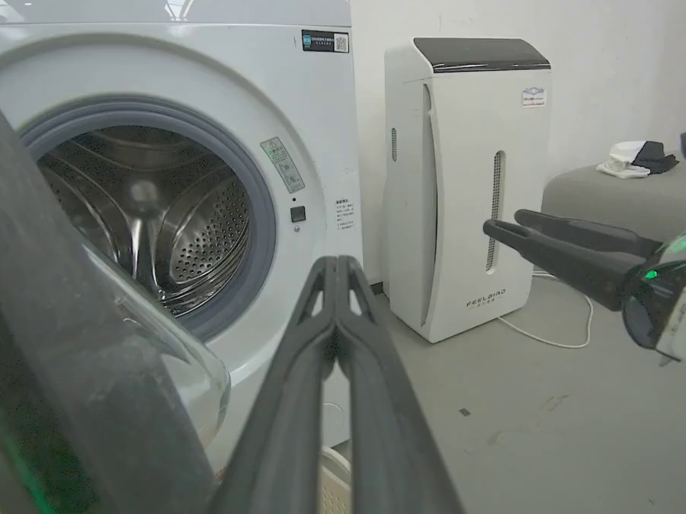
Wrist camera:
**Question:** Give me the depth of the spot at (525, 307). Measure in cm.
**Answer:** 116.6 cm or so.

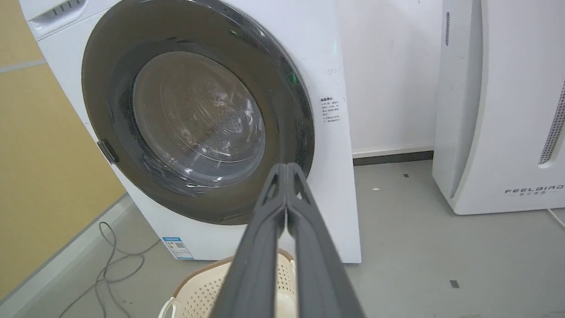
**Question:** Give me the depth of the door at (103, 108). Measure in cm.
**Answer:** 47.1 cm or so.

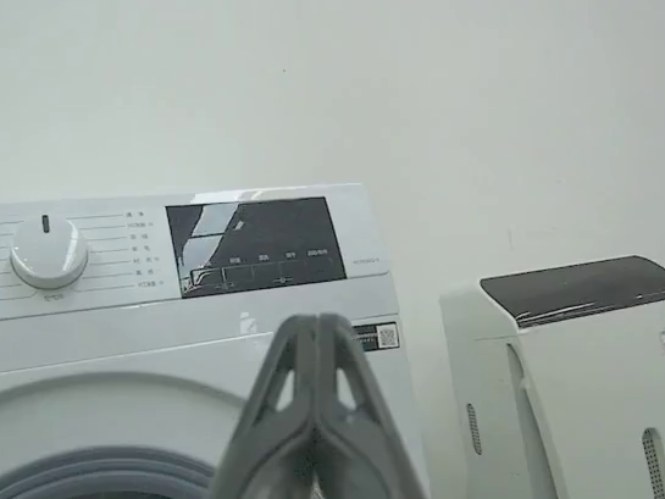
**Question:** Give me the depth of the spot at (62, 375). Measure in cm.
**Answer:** 44.7 cm or so.

